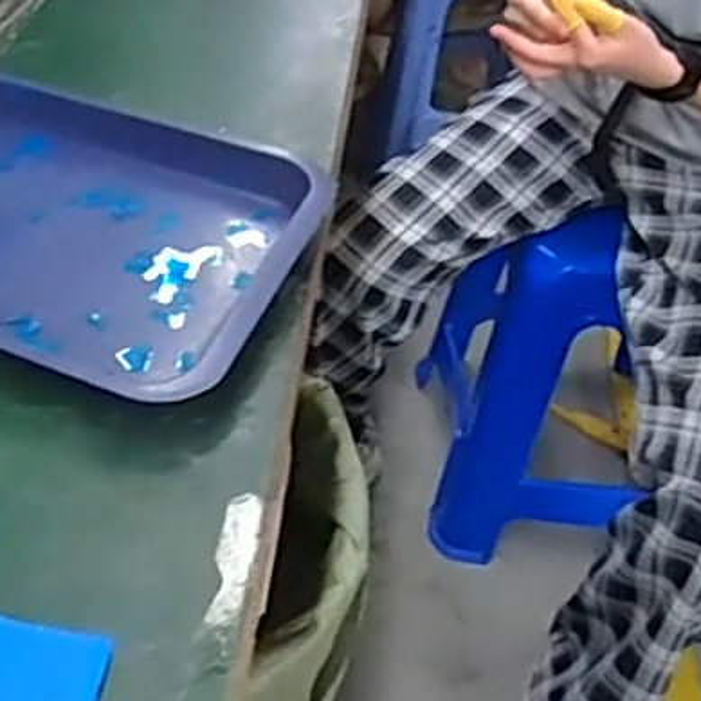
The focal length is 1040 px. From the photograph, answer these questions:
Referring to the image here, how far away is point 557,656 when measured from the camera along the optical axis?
1146 millimetres

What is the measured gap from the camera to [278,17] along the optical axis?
82.5cm

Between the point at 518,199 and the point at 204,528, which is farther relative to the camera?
the point at 518,199

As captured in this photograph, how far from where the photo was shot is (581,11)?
2.738ft

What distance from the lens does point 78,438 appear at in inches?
18.61

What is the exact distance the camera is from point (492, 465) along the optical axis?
4.252 feet

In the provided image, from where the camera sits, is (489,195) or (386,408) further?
(386,408)

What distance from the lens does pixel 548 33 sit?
85.7cm

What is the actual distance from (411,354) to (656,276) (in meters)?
0.590

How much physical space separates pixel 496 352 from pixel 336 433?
0.442 m

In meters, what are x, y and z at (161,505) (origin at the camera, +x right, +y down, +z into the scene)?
(-0.082, 0.067, 0.449)

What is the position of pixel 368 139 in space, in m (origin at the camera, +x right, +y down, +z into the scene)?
(0.034, -0.398, 1.951)

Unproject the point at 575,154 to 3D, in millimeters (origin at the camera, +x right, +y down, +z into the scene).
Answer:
(234, -206, 1104)

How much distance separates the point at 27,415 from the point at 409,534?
0.959 m

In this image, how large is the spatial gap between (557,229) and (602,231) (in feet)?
0.167

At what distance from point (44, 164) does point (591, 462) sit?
1.064m

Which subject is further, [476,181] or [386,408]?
[386,408]

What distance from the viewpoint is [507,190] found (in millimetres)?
1078

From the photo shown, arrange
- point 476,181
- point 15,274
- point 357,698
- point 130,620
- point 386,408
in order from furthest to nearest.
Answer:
1. point 386,408
2. point 357,698
3. point 476,181
4. point 15,274
5. point 130,620

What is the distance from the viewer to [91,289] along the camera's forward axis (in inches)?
21.55

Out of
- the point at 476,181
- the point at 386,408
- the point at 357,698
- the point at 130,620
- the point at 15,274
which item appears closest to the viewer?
the point at 130,620

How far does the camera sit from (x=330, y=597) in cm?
74.9

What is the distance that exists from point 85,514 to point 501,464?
898 millimetres
